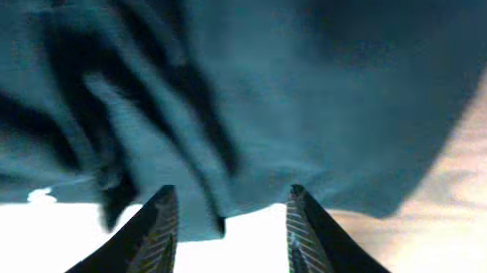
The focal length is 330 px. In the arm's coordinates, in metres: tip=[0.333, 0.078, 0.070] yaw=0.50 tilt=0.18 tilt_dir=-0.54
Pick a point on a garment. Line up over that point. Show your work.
Garment: at (230, 55)
Where the gripper would land: (220, 73)
Gap right in the picture ≈ 0.005 m
Gap up in the picture ≈ 0.010 m
Picture right, in the arm's axes = (cos(yaw), sin(yaw)) = (cos(0.50), sin(0.50)) = (0.878, 0.479)
Picture up, in the arm's axes = (-sin(yaw), cos(yaw)) = (-0.479, 0.878)
Move = gap right · picture right + gap up · picture up = 0.005 · (0.878, 0.479) + 0.010 · (-0.479, 0.878) = (0.000, 0.011) m
New position = tip + move = (0.333, 0.078) + (0.000, 0.011) = (0.333, 0.089) m
Length of the move = √(0.000² + 0.011²) = 0.011 m
Lined up already (within 0.02 m)? 0.011 < 0.02, so yes
